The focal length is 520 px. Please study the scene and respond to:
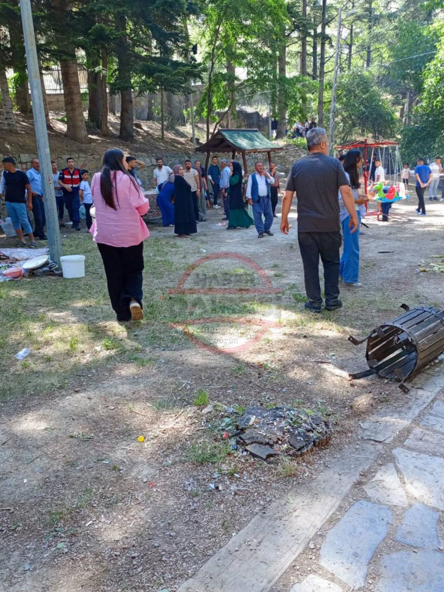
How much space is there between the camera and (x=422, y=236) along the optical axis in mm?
11375

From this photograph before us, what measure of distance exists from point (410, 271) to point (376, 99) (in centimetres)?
2742

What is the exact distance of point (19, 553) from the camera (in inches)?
95.7

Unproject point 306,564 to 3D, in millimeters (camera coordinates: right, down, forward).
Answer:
(378, 1198, 2306)

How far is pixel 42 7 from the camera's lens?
51.8 ft

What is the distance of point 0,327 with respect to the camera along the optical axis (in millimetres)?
5749

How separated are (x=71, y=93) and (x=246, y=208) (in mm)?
8442

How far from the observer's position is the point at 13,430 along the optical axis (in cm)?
352

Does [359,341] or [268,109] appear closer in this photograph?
[359,341]

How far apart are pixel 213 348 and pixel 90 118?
1909 centimetres

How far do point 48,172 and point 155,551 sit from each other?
23.3ft

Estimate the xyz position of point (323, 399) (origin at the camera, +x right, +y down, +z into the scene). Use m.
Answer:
(0.75, 0.77, 3.85)

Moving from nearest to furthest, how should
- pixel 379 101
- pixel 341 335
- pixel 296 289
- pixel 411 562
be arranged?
pixel 411 562 < pixel 341 335 < pixel 296 289 < pixel 379 101

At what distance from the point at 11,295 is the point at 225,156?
1940cm

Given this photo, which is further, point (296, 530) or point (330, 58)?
point (330, 58)

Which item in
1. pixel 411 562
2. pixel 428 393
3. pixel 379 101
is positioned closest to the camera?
pixel 411 562

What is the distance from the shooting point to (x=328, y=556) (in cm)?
235

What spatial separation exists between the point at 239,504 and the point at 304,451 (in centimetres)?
58

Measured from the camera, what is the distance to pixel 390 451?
3155 millimetres

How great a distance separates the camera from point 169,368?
14.6 feet

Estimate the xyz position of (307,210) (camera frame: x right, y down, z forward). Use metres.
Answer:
(0.92, -0.91, 5.58)

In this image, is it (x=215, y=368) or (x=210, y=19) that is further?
(x=210, y=19)

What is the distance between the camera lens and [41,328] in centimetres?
572
